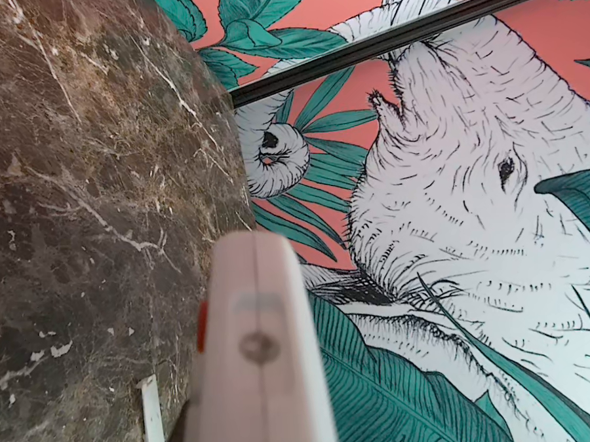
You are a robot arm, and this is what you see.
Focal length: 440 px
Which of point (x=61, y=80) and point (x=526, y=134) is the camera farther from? Point (x=526, y=134) is further away.
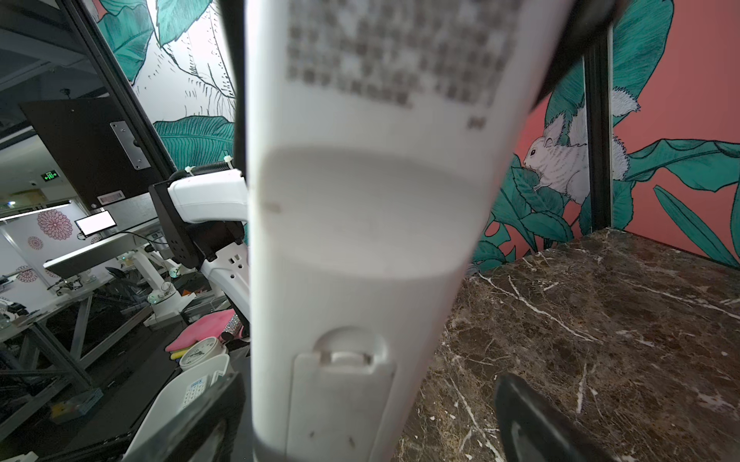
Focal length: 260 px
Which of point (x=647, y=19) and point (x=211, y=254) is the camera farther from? Point (x=647, y=19) is further away.
